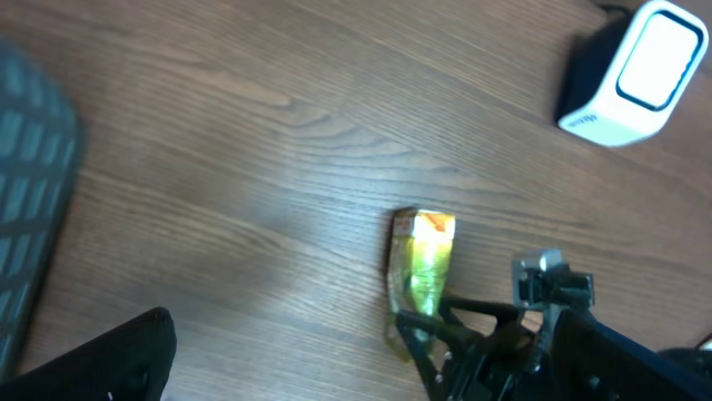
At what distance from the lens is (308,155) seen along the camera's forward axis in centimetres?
34.5

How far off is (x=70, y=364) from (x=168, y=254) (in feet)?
0.893

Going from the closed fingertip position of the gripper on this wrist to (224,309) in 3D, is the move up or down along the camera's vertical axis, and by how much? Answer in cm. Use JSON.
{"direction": "down", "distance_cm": 6.2}

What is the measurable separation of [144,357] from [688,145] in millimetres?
628

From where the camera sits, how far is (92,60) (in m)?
0.302

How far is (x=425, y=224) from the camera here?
31.2 cm

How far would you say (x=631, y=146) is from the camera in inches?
17.56

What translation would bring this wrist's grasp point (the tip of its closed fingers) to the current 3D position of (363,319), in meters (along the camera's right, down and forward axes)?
(0.004, 0.081, 0.258)

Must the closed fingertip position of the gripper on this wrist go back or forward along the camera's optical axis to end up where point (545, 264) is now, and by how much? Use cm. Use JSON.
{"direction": "forward", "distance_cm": 14.5}

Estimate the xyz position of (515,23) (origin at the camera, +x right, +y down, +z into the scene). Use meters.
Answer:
(0.178, -0.203, 0.409)

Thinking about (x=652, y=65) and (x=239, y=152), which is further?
(x=652, y=65)

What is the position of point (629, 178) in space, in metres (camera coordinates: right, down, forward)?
(0.333, -0.029, 0.443)

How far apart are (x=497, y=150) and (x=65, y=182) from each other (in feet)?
1.329

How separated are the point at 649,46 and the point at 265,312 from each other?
0.450 m

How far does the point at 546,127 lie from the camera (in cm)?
41.5

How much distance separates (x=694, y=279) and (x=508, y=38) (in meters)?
0.395

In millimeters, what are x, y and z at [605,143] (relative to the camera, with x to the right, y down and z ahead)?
(288, -69, 420)

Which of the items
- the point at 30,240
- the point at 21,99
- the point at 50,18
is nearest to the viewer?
the point at 21,99

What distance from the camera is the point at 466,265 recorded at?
383mm

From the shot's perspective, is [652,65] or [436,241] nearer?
[436,241]

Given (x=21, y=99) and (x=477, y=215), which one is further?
(x=477, y=215)

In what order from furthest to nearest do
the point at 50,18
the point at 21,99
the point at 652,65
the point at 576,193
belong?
the point at 576,193, the point at 652,65, the point at 50,18, the point at 21,99

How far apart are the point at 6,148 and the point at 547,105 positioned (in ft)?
1.568

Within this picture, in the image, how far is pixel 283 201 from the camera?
0.337 m

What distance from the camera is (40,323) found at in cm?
28.7

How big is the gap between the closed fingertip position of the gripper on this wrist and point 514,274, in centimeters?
19.3

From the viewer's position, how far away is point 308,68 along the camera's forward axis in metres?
0.348
